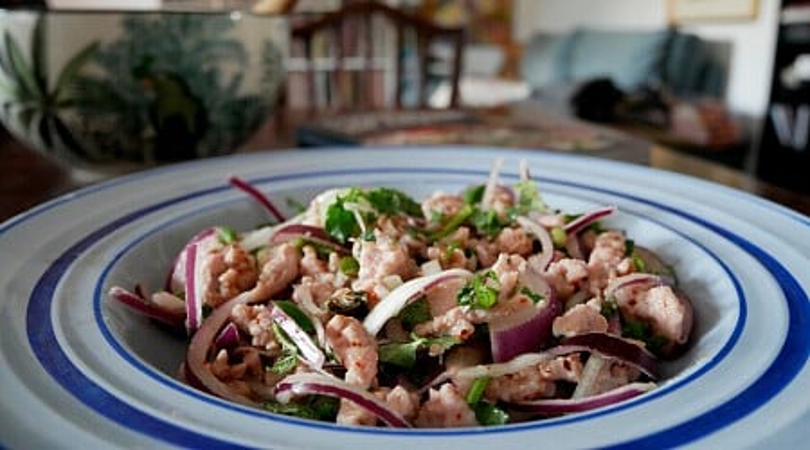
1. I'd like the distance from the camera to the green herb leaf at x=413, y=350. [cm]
32.0 cm
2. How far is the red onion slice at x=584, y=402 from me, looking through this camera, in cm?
30.1 cm
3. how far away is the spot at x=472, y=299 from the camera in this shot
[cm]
32.6 cm
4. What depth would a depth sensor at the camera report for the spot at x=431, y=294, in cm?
33.7 cm
